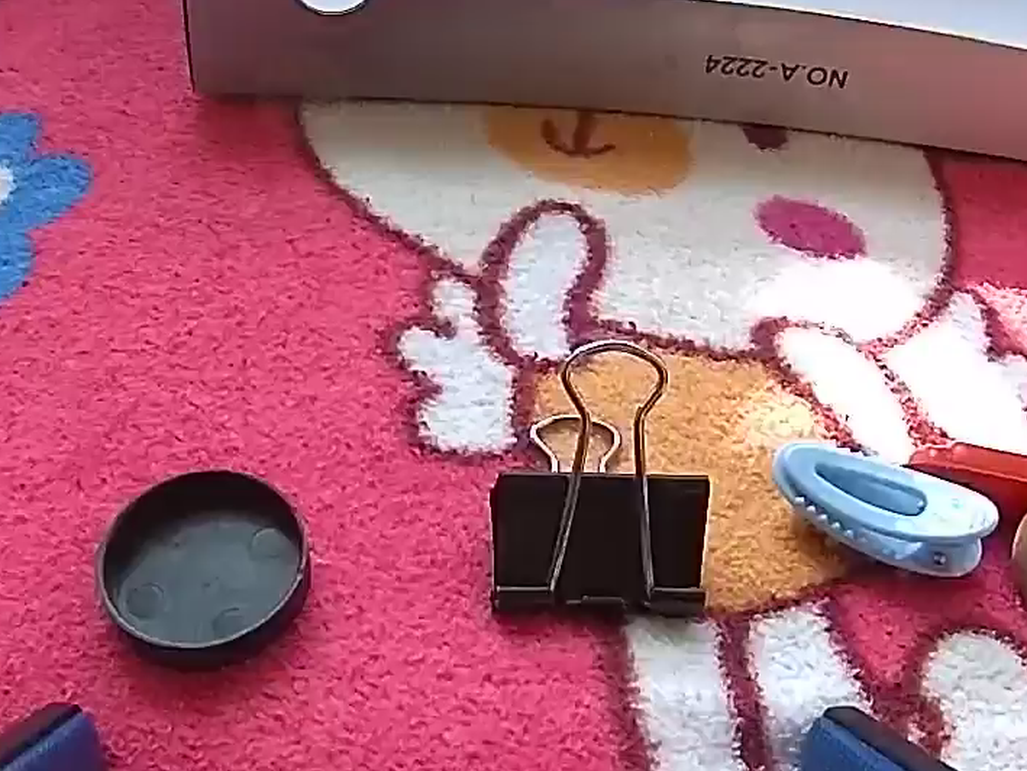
Q: If you faced the camera, which of your ears, right or left, would be farther from the open grey box seen at (696, 61)?
A: right
Q: Suppose the image were accidentally flipped horizontally. Would the black cap seen at (202, 567) then show up to the right or left of the black binder clip seen at (598, 544)?
A: right
Q: Suppose the black binder clip seen at (598, 544) is centered in the frame; which way should the camera turn to center the black cap seen at (202, 567) instead, right or left?
A: left
